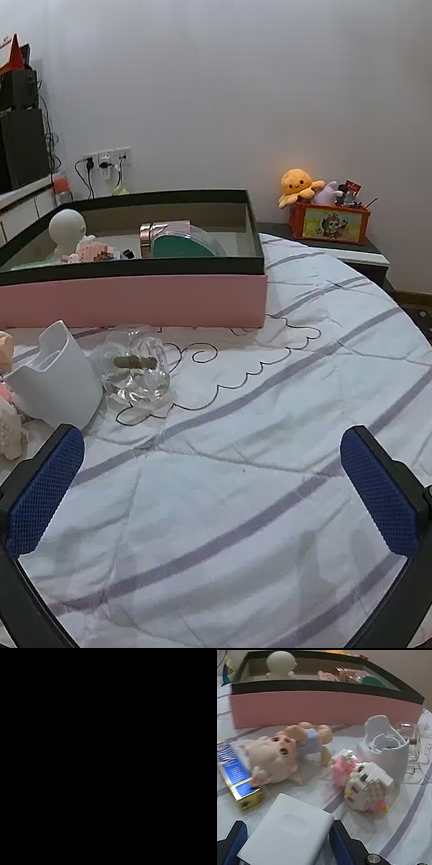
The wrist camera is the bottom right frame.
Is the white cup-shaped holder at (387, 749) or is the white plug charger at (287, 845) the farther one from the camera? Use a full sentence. Between the white cup-shaped holder at (387, 749) and the white plug charger at (287, 845), the greater distance from the camera belongs to the white cup-shaped holder.
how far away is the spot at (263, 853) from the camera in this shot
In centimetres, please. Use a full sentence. The camera is separated from the spot at (263, 853) by 7.9 cm.
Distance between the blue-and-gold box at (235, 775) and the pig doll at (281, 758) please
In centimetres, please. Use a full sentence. Between the blue-and-gold box at (235, 775) and the pig doll at (281, 758), the distance is 3.9 cm.
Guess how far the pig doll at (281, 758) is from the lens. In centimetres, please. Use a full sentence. The pig doll at (281, 758) appears at a camera distance of 12.9 cm.
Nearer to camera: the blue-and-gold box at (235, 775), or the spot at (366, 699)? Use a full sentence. Of the blue-and-gold box at (235, 775) and the spot at (366, 699), the shallower in depth is the blue-and-gold box at (235, 775).
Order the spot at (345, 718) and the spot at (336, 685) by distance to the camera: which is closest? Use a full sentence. In this photo, of the spot at (345, 718) and the spot at (336, 685), the one closer to the camera is the spot at (336, 685).
